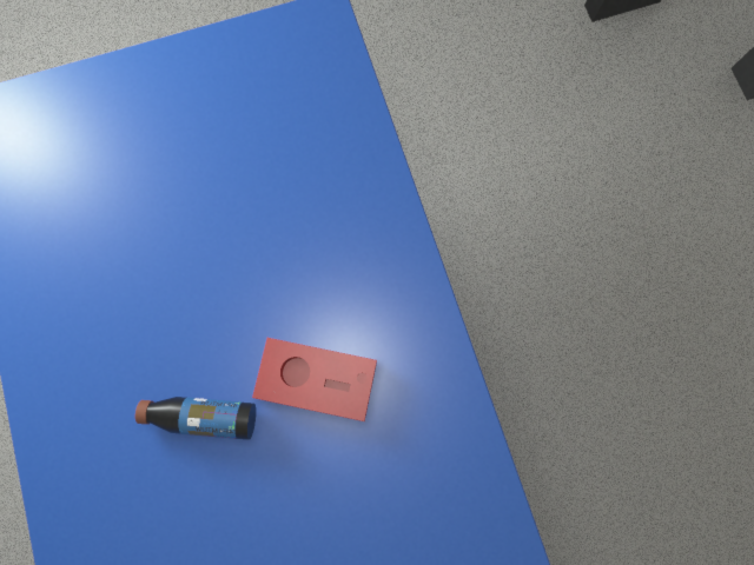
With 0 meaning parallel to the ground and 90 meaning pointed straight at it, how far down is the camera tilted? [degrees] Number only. 78
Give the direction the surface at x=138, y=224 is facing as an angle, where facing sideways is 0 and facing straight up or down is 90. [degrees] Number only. 90
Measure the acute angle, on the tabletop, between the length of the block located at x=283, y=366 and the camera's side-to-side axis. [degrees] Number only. 12
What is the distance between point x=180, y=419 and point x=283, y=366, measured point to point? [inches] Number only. 6
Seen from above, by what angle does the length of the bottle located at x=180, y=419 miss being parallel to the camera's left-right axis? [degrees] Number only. 5
